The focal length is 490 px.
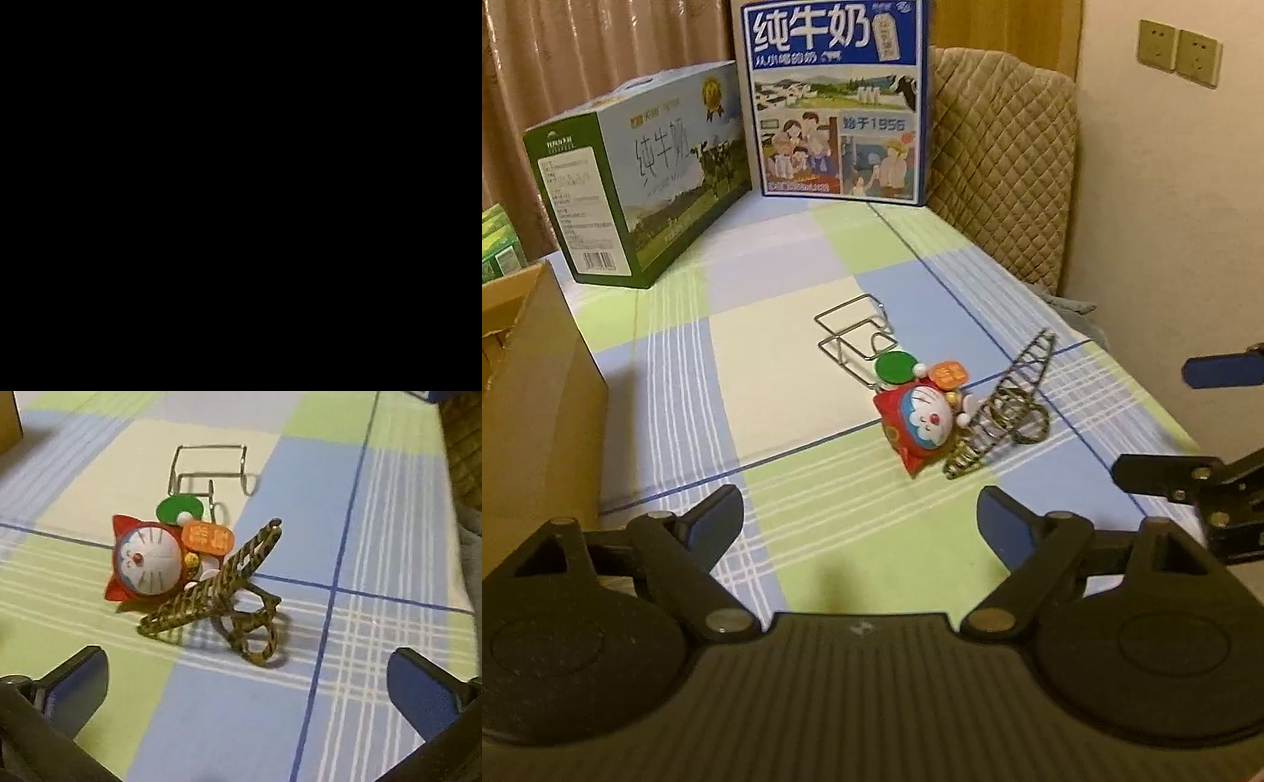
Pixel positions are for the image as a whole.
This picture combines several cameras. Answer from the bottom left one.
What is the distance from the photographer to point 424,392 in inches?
18.59

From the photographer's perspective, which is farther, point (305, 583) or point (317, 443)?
point (317, 443)

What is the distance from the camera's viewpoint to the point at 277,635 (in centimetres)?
27.9

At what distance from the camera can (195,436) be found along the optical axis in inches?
16.93

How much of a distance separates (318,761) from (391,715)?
4.6 cm

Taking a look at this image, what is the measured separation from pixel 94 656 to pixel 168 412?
1.274 ft

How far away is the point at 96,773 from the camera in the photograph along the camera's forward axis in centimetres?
6.5

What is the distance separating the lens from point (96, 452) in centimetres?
41.5

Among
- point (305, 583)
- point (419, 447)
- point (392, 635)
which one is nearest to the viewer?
point (392, 635)

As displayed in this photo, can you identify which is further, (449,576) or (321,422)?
(321,422)

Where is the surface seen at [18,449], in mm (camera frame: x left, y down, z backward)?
(213, -126, -423)

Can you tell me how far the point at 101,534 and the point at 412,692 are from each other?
27.4cm

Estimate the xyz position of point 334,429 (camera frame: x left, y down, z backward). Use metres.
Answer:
(-0.086, -0.144, -0.434)

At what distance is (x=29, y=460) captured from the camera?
1.349 ft

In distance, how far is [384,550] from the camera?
32.6cm

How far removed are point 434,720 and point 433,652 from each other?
17.9cm

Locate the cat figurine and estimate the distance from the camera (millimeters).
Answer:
(146, 564), 268 millimeters

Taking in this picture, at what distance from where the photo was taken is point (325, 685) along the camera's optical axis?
0.255 m
